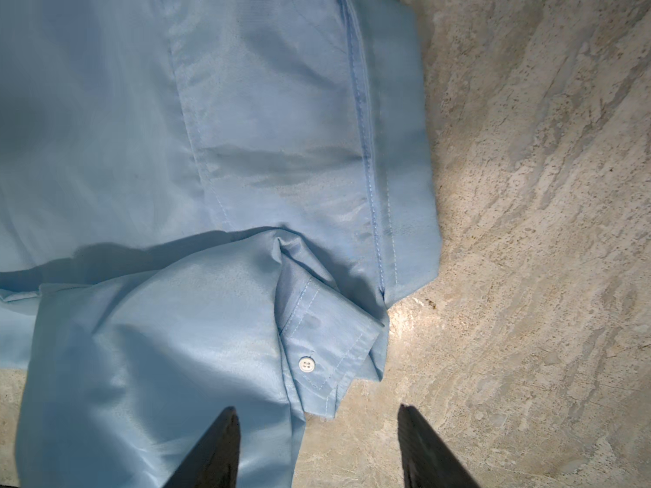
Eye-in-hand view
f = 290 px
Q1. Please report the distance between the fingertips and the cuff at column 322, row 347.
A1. 0.099 m.

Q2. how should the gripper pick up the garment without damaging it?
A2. pinch a loose fold of the cloth gently and lift slowly so nothing snags or tugs on the stitching.

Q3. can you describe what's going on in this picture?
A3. a piece of clothing with stitched seams is lying crumpled and folded on a beige, streaky stone-look surface. two dark gripper fingers poke in from the bottom edge.

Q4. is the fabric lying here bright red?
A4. no, it's light blue

